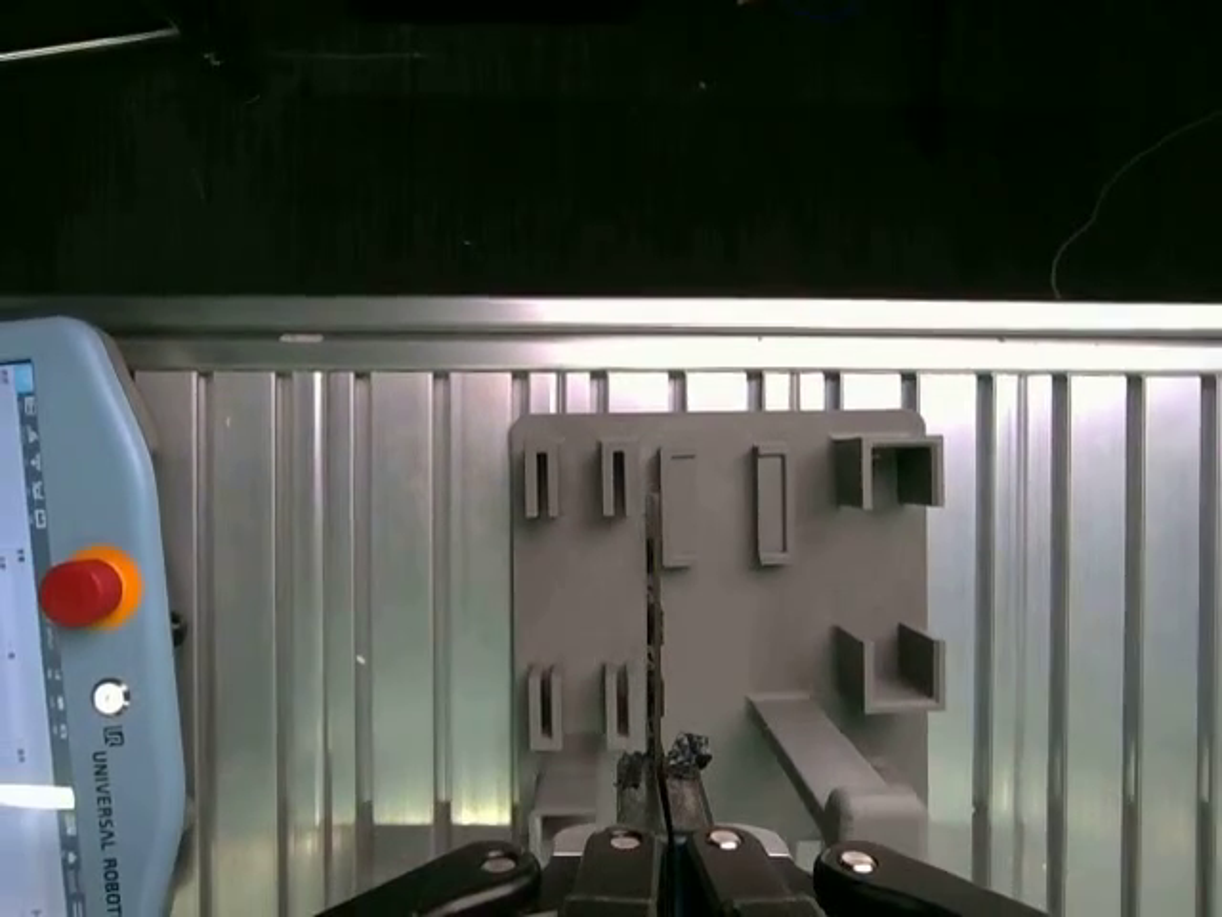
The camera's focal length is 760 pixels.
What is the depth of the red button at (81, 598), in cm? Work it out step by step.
Real size ≈ 2.9 cm
Edges: (81, 560), (81, 627)
Size in the image = 627 - 560 = 67 px
Depth = focal length × real size / size in the image = 760 × 2.9 / 67 = 32.9 cm
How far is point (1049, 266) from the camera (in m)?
1.17
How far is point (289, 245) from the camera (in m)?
1.14
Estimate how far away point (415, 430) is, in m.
0.38
